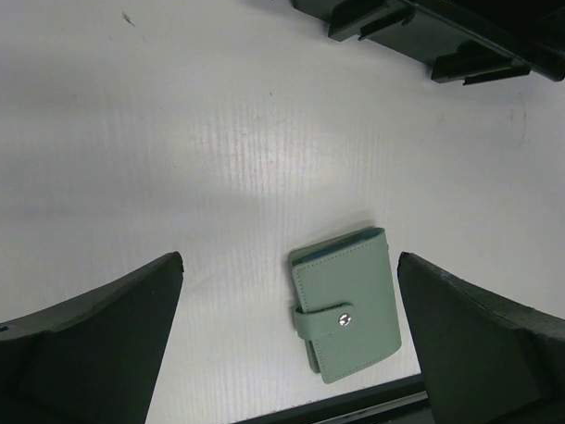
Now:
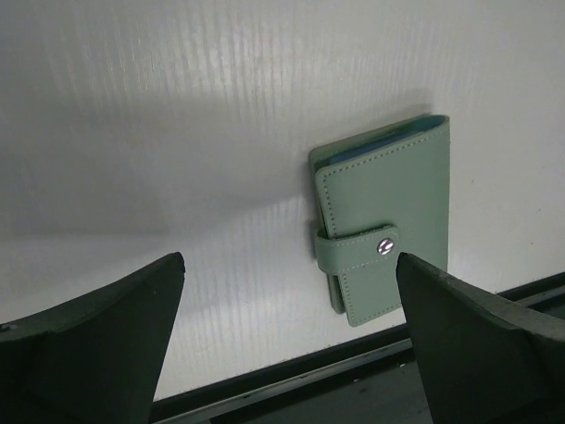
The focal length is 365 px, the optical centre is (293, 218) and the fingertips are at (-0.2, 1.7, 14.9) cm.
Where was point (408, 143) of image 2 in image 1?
[358, 246]
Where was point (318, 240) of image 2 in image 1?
[296, 314]
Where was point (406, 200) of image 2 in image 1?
[358, 286]
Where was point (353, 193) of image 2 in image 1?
[318, 282]
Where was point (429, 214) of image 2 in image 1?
[377, 296]
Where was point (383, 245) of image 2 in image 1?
[343, 318]
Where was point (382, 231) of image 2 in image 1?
[342, 308]
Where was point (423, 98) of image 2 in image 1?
[366, 216]
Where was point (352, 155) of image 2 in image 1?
[318, 256]
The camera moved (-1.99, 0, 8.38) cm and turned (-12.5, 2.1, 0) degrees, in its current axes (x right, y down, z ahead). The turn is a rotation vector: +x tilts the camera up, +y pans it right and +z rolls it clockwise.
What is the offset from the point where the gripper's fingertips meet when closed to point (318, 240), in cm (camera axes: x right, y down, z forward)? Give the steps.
Same point in image 1: (296, 314)
Lens distortion: small
Corrected for the turn = (296, 314) rotated by (12.5, -2.1, 0) degrees = (283, 232)
Shift in x = 283 − 318 = -35 px
Pixels from centre = 283 − 293 = -10 px
Depth = (focal length × move right − pixels from centre × move ahead) / shift = (365 × (-1.99) − (-10) × 8.38) / (-35) = (-726.35 − (-83.8)) / (-35) = -642.55 / (-35) = 18.4 cm
Right of the camera = (x − centre x) × depth / focal length = (318 − 293) × 18.4 / 365 = 1.3 cm
Down from the camera = (y − centre y) × depth / focal length = (240 − 218) × 18.4 / 365 = 1.1 cm
From the fingertips = (right, down, depth) − fingertips = (1.3, 1.1, 18.4) − (-0.2, 1.7, 14.9) = (1.5, -0.6, 3.5) cm
Between the fingers? no
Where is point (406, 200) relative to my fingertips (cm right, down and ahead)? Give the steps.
Same point in image 1: (358, 286)
Lens distortion: small
Corrected for the turn = (358, 286) rotated by (12.5, -2.1, 0) degrees = (343, 205)
Shift in x = 343 − 406 = -63 px
Pixels from centre = 343 − 293 = 50 px
Depth = (focal length × move right − pixels from centre × move ahead) / shift = (365 × (-1.99) − 50 × 8.38) / (-63) = (-726.35 − 419) / (-63) = -1145.35 / (-63) = 18.2 cm
Right of the camera = (x − centre x) × depth / focal length = (406 − 293) × 18.2 / 365 = 5.6 cm
Down from the camera = (y − centre y) × depth / focal length = (200 − 218) × 18.2 / 365 = -0.9 cm
From the fingertips = (right, down, depth) − fingertips = (5.6, -0.9, 18.2) − (-0.2, 1.7, 14.9) = (5.8, -2.6, 3.3) cm
Between the fingers? no
